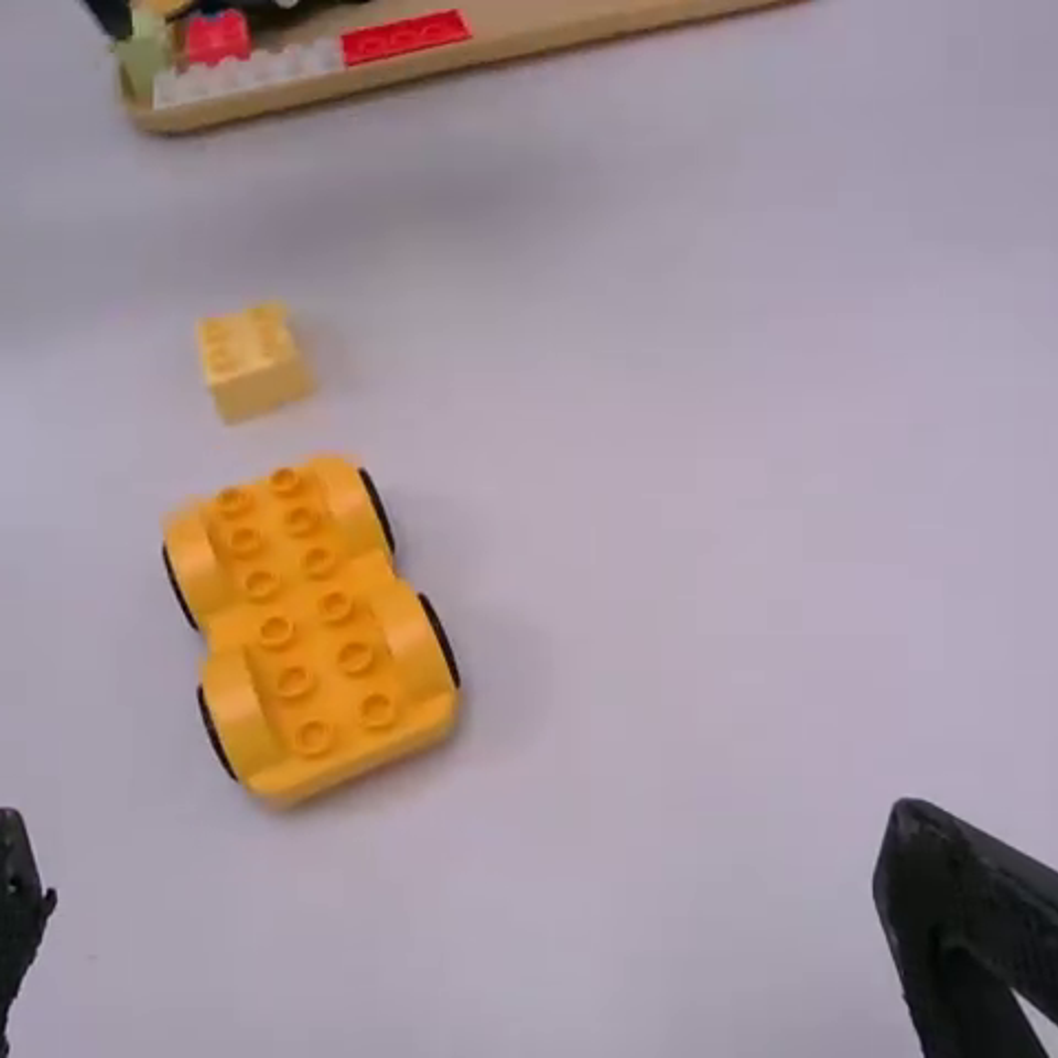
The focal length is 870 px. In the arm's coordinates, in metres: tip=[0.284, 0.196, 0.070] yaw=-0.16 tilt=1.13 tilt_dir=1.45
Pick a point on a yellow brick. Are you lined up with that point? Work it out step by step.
Yellow brick: at (256, 373)
Spot straight below the gripper: (507, 1032)
Error right in the picture ≈ -0.074 m
Error up in the picture ≈ 0.191 m
Picture right, in the arm's axes = (cos(yaw), sin(yaw)) = (cos(-0.16), sin(-0.16)) = (0.987, -0.159)
Picture up, in the arm's axes = (-sin(yaw), cos(yaw)) = (0.159, 0.987)
Move = error right × picture right + error up × picture up = -0.074 × (0.987, -0.159) + 0.191 × (0.159, 0.987) = (-0.043, 0.200) m
Goal = tip + move = (0.284, 0.196) + (-0.043, 0.200) = (0.241, 0.396) m
Length of the move = √((-0.043)² + 0.200²) = 0.205 m
Lined up (within 0.02 m)? 0.205 ≥ 0.02, so no
